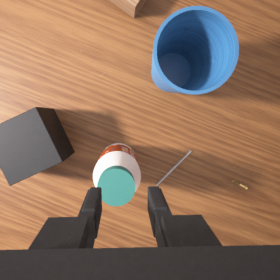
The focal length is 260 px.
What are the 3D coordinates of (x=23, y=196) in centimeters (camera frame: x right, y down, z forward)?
(-14.5, 7.1, 31.8)

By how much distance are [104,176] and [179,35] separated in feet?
0.52

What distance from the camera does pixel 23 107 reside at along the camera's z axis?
30.8 cm

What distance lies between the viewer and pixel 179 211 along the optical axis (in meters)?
0.33

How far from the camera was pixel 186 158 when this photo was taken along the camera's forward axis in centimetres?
32.7

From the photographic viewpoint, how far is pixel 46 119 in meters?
0.26

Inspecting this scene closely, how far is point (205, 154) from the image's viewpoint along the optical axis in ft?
1.08

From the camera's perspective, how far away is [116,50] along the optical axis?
0.31 metres

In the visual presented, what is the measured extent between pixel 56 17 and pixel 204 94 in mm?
196

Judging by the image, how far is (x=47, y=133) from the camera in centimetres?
24.7

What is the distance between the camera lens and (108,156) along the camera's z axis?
234mm

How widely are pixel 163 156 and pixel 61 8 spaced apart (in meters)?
0.21

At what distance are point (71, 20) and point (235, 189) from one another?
0.29 m

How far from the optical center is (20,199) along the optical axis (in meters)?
0.32

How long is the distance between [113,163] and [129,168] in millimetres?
15

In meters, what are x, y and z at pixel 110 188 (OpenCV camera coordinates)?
(-0.023, 0.038, 0.203)

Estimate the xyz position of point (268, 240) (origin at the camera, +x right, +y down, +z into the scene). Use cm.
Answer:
(16.5, 12.9, 34.5)
